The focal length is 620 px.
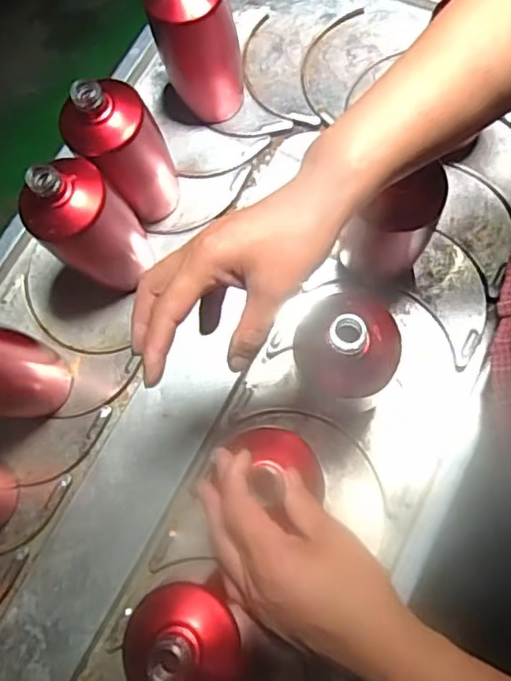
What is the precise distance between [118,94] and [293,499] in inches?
14.57

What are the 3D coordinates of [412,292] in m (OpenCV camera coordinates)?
(0.159, -0.051, 0.638)

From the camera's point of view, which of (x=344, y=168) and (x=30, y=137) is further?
(x=30, y=137)

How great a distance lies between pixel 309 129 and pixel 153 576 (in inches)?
19.30

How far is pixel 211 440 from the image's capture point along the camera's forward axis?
2.026 feet

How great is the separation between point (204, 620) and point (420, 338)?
47.8cm

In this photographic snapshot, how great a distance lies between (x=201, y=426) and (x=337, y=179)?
0.347 metres

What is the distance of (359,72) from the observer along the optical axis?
2.275ft

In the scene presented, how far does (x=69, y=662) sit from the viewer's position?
1.920 feet

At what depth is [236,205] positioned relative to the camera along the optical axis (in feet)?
2.236

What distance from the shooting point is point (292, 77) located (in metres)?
0.707

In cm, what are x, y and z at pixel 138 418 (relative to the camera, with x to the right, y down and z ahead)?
(-11.6, 7.6, 61.8)

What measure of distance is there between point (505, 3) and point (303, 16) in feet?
1.467

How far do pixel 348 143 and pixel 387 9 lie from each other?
1.580ft

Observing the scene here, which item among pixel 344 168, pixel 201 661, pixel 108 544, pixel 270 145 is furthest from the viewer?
pixel 270 145

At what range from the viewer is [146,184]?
2.076 ft

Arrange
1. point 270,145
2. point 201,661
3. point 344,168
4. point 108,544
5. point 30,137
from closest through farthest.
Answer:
point 344,168
point 201,661
point 108,544
point 270,145
point 30,137

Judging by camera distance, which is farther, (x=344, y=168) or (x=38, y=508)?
(x=38, y=508)

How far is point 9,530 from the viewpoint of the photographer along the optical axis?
0.627 meters

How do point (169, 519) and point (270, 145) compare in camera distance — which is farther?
point (270, 145)

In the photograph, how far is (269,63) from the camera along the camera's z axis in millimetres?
714

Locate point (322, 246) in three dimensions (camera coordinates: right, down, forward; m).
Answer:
(0.037, -0.053, 0.341)

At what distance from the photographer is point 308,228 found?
1.119 ft
